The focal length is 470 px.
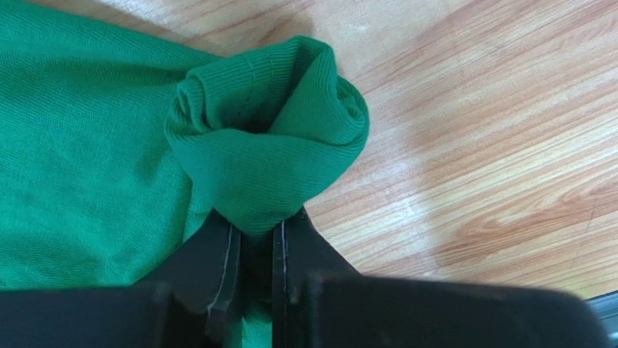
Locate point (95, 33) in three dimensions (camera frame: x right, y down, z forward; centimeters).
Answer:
(-5.5, -3.6, 11.3)

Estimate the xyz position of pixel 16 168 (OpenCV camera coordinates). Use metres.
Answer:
(-0.089, -0.002, 0.133)

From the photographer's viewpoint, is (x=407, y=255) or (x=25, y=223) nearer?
(x=25, y=223)

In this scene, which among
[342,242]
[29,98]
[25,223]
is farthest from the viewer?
[342,242]

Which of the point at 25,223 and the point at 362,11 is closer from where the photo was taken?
the point at 362,11

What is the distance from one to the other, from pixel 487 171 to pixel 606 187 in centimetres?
5.0

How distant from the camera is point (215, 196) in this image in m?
0.113

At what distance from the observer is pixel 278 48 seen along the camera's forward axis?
4.57 inches

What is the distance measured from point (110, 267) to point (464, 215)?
0.431ft

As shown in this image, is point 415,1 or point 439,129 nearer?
point 415,1

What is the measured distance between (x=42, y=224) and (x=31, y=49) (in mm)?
63

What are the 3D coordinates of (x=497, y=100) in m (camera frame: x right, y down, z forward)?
(0.058, -0.023, 0.150)

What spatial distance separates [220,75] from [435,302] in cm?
9.1

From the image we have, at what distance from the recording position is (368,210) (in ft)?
0.567

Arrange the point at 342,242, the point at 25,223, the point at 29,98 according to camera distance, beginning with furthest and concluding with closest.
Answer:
1. the point at 342,242
2. the point at 25,223
3. the point at 29,98

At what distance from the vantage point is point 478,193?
17.6 cm

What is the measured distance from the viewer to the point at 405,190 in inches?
6.65

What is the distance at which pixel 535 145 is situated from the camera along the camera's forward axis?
0.164 m

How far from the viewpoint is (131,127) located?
130 millimetres

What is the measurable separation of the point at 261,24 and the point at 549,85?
91 millimetres

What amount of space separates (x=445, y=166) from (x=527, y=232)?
5.5cm

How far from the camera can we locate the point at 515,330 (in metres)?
0.034

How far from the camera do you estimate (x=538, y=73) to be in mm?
146
